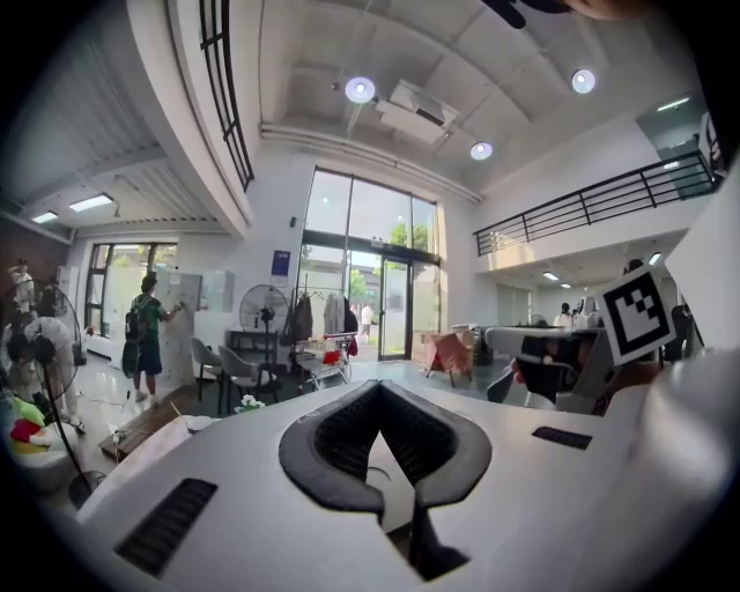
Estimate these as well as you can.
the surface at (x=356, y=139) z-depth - 353 centimeters
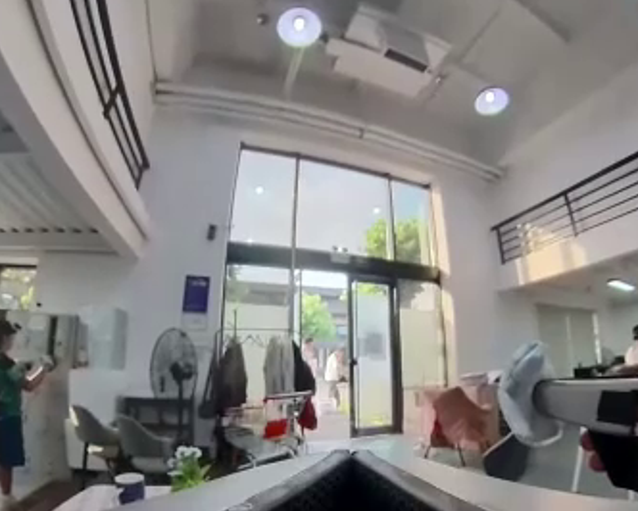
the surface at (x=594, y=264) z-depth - 340 centimeters
